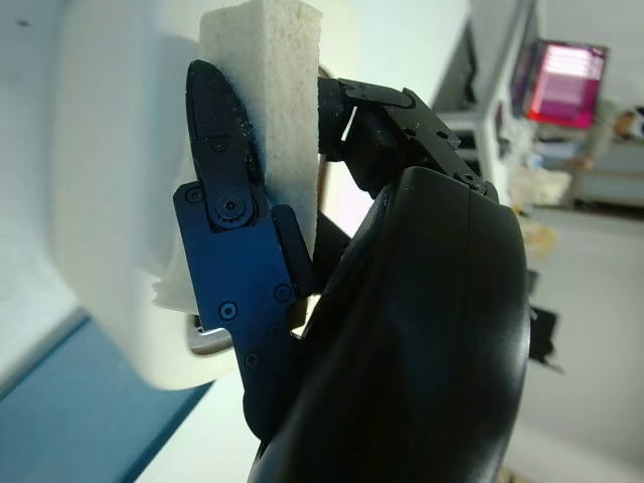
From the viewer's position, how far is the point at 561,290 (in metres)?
3.454

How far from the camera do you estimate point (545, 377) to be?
120.84 inches

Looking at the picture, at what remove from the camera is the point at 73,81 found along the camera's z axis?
16.9 centimetres

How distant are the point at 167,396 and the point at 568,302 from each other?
14.277ft

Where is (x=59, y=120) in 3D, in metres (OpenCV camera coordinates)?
(-0.164, -0.076, 0.195)

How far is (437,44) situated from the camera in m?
0.590

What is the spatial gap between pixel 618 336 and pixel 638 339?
166 mm

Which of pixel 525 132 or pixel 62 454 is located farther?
pixel 525 132

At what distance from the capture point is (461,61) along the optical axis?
2528mm

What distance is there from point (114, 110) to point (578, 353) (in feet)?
14.046

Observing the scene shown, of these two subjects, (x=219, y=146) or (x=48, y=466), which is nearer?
(x=219, y=146)

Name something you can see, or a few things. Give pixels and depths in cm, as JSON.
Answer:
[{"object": "bread", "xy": [277, 121], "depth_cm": 8.7}]

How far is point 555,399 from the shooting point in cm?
292.1

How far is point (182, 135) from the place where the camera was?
11.9 cm

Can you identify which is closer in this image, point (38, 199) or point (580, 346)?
point (38, 199)

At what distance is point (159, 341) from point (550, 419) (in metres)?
3.995

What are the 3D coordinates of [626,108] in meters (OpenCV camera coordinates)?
(2.420, -0.982, 2.226)

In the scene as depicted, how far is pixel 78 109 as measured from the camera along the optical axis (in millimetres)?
161
